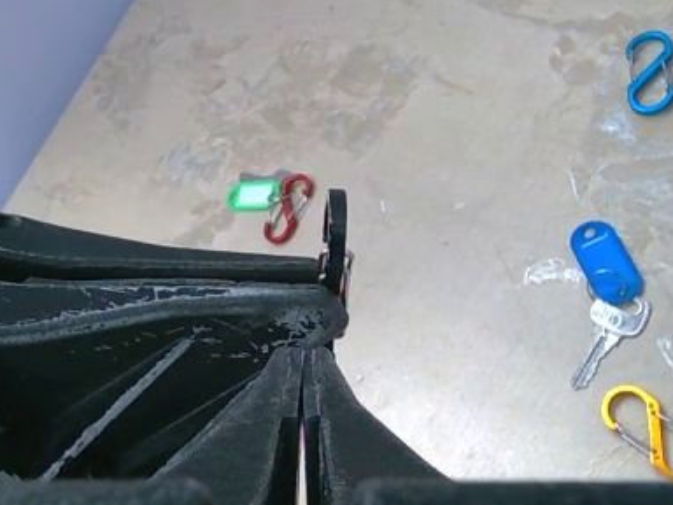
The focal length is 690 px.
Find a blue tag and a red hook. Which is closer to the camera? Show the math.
Blue tag: pixel (602, 253), depth ~ 33.8 cm
Red hook: pixel (290, 207), depth ~ 46.7 cm
Comparison: 33.8 < 46.7
Answer: blue tag
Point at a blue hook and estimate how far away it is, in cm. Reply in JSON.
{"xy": [659, 67], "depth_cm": 35.9}
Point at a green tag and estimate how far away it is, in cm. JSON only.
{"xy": [255, 195], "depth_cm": 49.1}
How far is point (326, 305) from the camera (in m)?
0.159
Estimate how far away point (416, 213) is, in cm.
41.3
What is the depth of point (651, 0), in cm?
38.3
